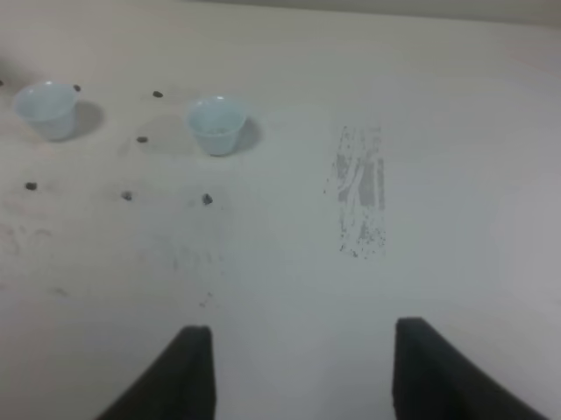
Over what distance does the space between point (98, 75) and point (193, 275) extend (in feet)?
0.95

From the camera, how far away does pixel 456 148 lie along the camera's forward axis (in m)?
0.54

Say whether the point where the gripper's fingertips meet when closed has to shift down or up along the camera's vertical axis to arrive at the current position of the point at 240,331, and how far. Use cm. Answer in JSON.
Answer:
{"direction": "down", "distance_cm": 6.0}

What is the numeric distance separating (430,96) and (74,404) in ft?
1.51

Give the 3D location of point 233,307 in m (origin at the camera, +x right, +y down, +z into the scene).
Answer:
(-0.037, 0.074, 0.409)

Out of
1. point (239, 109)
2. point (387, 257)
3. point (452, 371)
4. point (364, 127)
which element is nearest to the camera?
point (452, 371)

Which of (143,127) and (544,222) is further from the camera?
(143,127)

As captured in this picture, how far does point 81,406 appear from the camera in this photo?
356mm

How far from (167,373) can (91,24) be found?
652 mm

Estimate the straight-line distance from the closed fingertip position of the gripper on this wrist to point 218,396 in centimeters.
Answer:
26.6

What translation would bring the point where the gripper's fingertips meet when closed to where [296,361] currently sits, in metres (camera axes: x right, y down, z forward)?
(0.008, 0.078, 0.262)

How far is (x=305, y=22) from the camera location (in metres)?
0.68

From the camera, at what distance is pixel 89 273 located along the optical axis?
42.4 centimetres

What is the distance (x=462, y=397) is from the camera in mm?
83

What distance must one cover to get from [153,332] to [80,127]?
0.812ft

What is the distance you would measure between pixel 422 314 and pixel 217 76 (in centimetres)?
34.7

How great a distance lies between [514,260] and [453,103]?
0.21 m

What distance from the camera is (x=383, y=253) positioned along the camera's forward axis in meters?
0.45

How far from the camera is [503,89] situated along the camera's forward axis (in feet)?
2.00

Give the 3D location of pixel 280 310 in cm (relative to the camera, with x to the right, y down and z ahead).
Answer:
(-0.2, 7.6, 41.0)

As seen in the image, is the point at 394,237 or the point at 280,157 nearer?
the point at 394,237

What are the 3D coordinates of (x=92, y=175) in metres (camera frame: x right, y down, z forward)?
(-0.175, -0.033, 0.493)

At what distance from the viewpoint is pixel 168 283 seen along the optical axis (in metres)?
0.42

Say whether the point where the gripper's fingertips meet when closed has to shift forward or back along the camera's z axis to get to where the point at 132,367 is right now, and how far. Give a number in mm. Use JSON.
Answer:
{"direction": "forward", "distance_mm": 255}

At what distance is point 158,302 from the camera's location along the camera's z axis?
1.344ft

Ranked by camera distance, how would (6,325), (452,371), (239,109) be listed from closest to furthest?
(452,371)
(6,325)
(239,109)

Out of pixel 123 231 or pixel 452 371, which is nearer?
pixel 452 371
